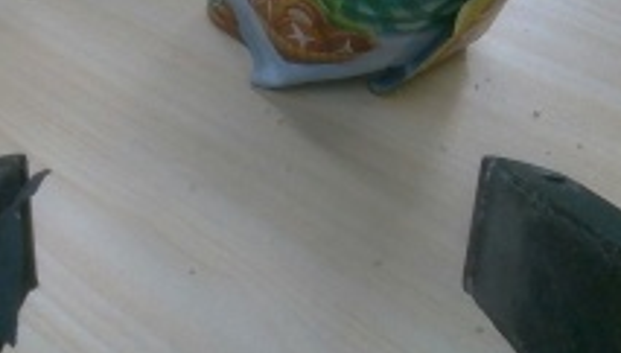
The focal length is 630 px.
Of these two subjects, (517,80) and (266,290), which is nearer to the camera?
(266,290)

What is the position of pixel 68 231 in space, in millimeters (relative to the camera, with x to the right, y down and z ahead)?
(-64, 15, 160)

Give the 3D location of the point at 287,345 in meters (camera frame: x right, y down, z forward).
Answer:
(-0.006, 0.039, 0.148)

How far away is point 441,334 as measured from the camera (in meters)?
0.155

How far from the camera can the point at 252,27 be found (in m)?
0.185

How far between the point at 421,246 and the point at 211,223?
0.176 ft

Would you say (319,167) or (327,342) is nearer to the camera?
(327,342)

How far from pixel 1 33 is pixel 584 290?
0.191m

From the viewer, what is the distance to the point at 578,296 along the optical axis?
8.4 centimetres

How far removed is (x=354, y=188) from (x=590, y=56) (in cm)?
9.8

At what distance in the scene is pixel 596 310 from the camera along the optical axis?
8.1 cm

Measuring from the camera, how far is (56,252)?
156 millimetres

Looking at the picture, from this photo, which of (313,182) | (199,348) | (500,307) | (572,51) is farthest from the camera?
(572,51)

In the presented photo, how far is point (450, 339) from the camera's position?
155 millimetres

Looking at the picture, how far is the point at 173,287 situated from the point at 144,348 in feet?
0.055

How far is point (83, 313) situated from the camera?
0.483ft

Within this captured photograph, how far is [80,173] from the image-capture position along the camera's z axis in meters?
0.171

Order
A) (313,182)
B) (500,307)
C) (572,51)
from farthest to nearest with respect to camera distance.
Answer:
1. (572,51)
2. (313,182)
3. (500,307)

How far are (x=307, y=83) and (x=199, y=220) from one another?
0.060m

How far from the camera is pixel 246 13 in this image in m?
0.185

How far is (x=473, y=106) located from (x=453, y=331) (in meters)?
0.075

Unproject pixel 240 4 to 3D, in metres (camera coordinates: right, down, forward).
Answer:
(-0.021, -0.051, 0.187)
